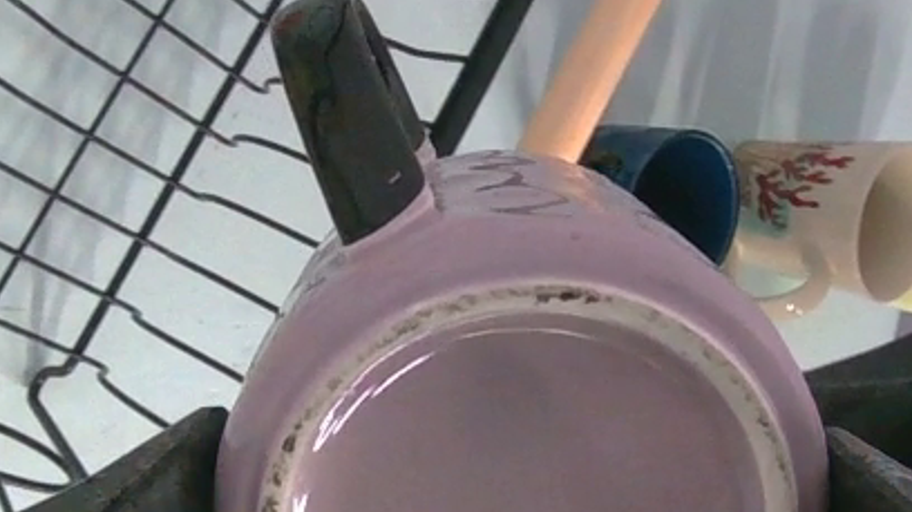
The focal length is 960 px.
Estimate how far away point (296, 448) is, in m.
0.117
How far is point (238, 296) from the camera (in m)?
0.445
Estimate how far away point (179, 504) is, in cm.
11.3
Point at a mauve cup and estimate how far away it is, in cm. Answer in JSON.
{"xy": [519, 481], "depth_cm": 12.6}
